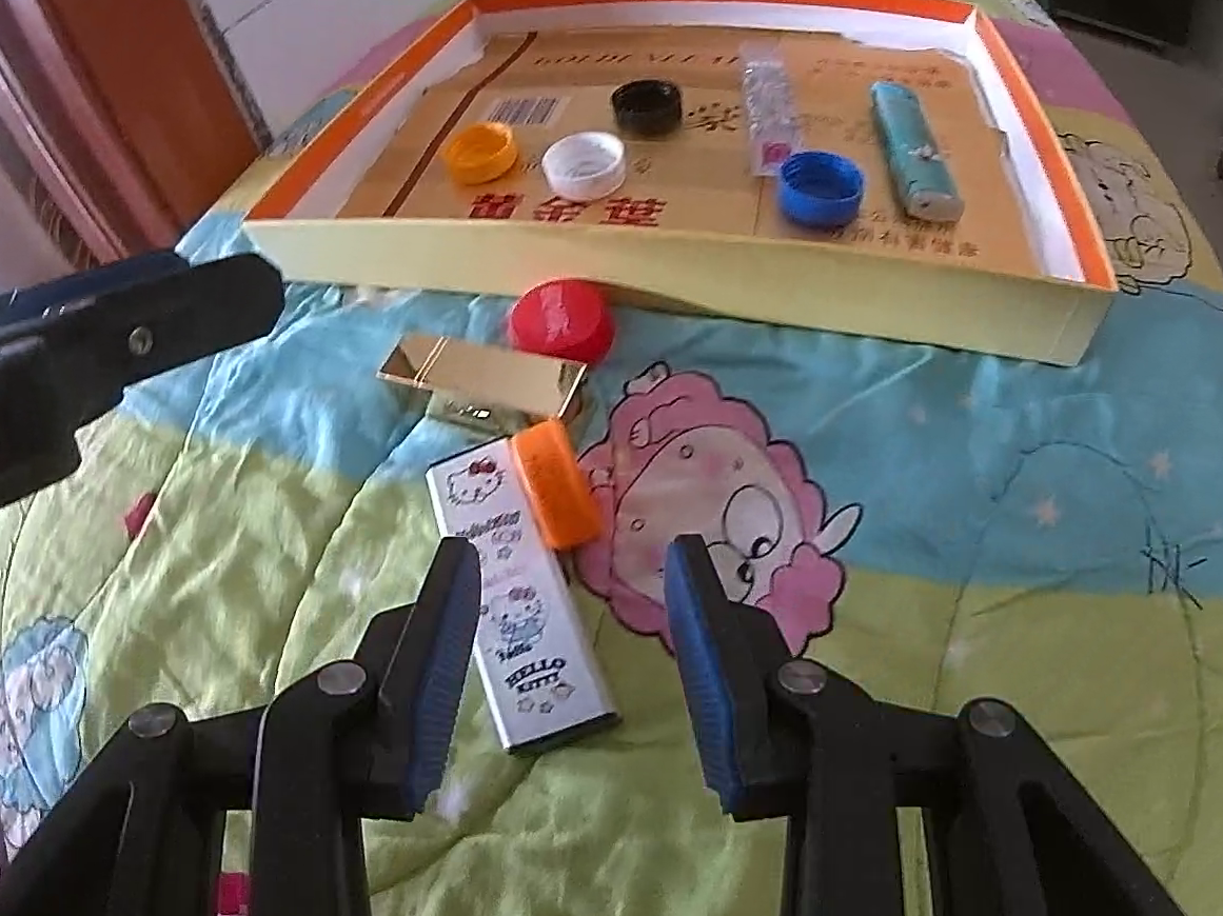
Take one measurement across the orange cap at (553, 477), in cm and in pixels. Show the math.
Real size: about 3.2 cm
Edges: (533, 424), (579, 546)
Apparent size = sqrt((579 - 533)^2 + (546 - 424)^2) = 130 px
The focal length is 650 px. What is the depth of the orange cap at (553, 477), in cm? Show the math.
Depth = focal length * real size / apparent size = 650 * 3.2 / 130 = 16.0 cm
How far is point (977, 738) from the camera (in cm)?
6.2
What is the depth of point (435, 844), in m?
0.116
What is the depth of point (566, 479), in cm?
15.2
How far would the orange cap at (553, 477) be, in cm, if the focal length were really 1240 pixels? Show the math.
Depth = focal length * real size / apparent size = 1240 * 3.2 / 130 = 30.5 cm
